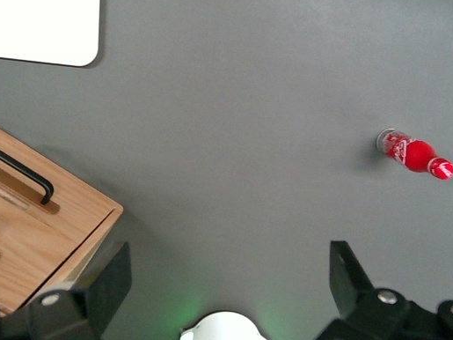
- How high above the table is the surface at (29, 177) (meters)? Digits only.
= 0.127
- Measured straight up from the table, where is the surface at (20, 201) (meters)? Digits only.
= 0.154
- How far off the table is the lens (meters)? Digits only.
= 0.619
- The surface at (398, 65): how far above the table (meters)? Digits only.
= 0.000
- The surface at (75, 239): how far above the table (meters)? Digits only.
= 0.157
